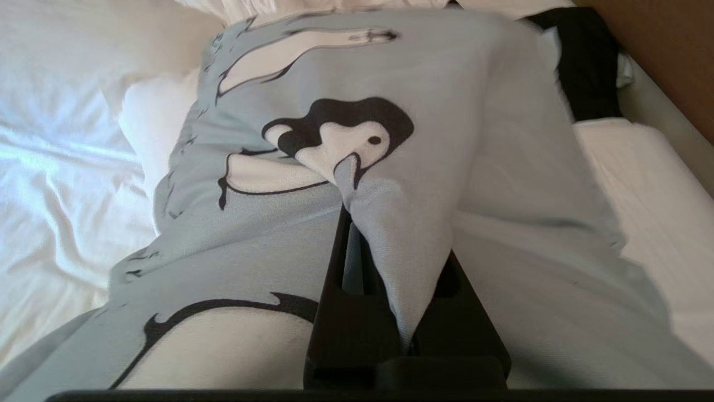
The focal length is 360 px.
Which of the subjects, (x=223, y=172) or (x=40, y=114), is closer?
(x=223, y=172)

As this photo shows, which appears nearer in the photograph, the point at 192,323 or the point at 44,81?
the point at 192,323

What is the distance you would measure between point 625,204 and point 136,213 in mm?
876

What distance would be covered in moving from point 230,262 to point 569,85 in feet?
3.037

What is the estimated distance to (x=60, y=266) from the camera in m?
0.613

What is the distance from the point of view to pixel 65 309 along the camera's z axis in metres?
0.568

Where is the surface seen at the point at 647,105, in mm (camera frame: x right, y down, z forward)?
(659, -220, 806)

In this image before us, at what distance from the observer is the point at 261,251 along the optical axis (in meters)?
0.127

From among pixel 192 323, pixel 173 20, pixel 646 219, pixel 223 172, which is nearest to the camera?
pixel 192 323

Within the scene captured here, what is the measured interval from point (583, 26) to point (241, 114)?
104.0cm

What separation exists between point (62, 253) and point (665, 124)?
3.969ft

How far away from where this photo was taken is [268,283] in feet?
0.384

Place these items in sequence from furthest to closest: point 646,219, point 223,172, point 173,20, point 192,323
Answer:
1. point 173,20
2. point 646,219
3. point 223,172
4. point 192,323

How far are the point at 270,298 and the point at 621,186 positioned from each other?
0.708m

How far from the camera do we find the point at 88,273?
1.993 ft

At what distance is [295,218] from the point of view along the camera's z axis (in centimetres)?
13.5

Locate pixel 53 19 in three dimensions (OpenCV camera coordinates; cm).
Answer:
(-62.7, -37.8, 74.2)

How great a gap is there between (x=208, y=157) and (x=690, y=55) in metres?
0.935

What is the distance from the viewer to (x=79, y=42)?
0.727 metres

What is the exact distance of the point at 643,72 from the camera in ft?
2.727

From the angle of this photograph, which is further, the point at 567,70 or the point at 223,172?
the point at 567,70

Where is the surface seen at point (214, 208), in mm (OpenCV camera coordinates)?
(-59, 2, 148)

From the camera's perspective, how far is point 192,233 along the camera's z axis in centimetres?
14.8
